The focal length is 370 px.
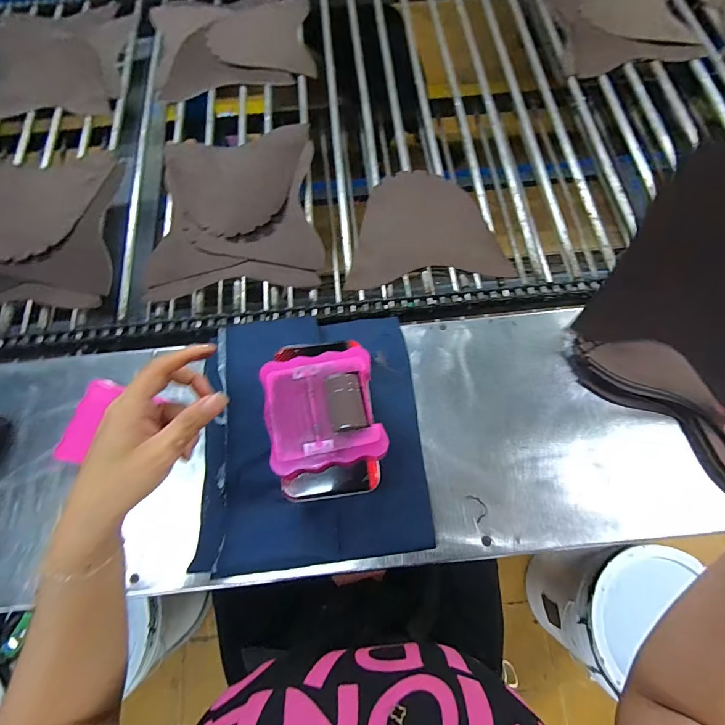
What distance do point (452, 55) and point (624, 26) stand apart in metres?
0.35

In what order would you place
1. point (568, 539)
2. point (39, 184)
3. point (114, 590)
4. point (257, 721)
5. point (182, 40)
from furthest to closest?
point (182, 40), point (39, 184), point (568, 539), point (114, 590), point (257, 721)

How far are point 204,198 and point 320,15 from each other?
0.52 m

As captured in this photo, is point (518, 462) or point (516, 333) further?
point (516, 333)

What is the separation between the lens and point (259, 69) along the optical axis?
2.371 feet

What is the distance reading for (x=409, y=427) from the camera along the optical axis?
468 mm

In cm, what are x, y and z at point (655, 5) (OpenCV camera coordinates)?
(61.2, -74.6, 77.9)

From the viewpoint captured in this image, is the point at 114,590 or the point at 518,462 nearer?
the point at 114,590

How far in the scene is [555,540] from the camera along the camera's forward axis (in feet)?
1.39

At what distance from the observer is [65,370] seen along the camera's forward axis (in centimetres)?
50.2

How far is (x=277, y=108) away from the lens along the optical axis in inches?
27.00

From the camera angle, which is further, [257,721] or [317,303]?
[317,303]

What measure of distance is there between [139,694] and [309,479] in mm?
1018

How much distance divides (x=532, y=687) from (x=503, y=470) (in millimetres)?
965

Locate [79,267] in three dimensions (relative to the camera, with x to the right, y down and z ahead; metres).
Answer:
(-0.449, -0.151, 0.591)

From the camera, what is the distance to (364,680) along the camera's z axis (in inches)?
9.76

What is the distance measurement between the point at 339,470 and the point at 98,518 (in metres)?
0.20

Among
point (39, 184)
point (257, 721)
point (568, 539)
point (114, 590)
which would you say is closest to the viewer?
point (257, 721)

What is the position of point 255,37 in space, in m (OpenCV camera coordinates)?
(-0.213, -0.647, 0.741)

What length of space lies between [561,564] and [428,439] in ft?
2.68

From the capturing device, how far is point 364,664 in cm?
26.2

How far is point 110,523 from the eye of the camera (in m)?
0.25

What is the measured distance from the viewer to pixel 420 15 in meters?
0.78
